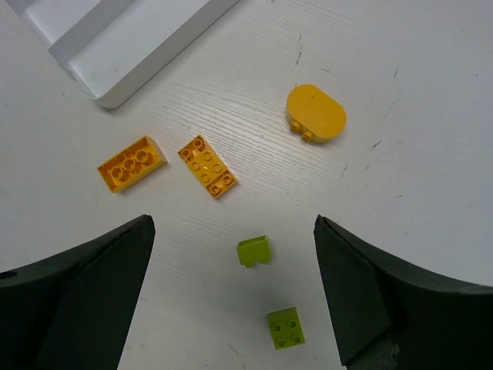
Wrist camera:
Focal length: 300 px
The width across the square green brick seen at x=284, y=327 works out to 3 centimetres.
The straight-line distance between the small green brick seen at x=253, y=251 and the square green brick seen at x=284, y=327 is 9 centimetres.
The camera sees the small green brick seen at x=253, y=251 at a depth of 30 centimetres.
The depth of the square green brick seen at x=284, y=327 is 31 centimetres.
